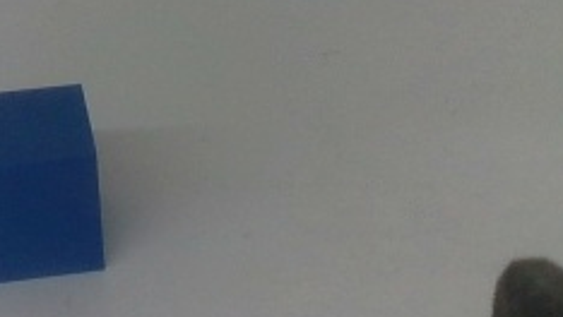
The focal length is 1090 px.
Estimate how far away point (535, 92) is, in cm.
48.7
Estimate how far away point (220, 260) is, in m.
0.392
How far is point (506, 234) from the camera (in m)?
0.396
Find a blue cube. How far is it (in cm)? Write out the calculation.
Pixel: (25, 188)
Edge pixels: (15, 93), (35, 276)
Size in pixels = √((35 - 15)² + (276 - 93)²) = 184 px
Actual size ≈ 6.6 cm
Depth = focal length × actual size / size in pixels = 1090 × 6.6 / 184 = 39.1 cm
